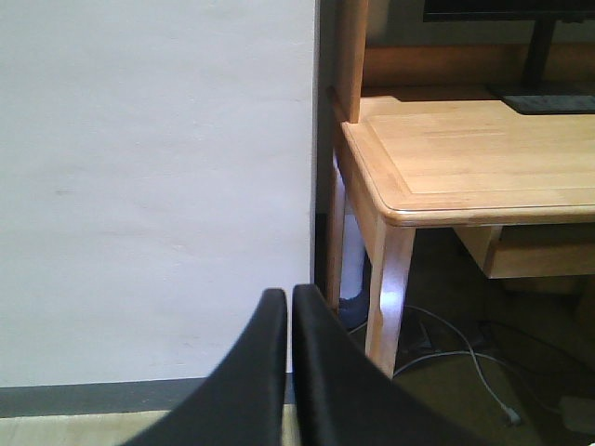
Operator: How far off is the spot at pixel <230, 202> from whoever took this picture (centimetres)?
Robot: 86.2 centimetres
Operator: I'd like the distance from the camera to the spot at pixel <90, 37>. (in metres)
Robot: 0.704 metres
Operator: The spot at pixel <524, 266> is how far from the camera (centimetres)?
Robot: 60.3 centimetres
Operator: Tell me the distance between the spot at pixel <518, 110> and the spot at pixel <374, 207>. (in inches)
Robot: 16.9 inches
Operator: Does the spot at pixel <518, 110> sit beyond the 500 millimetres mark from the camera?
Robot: Yep
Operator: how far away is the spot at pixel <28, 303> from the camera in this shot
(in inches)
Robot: 37.4 inches
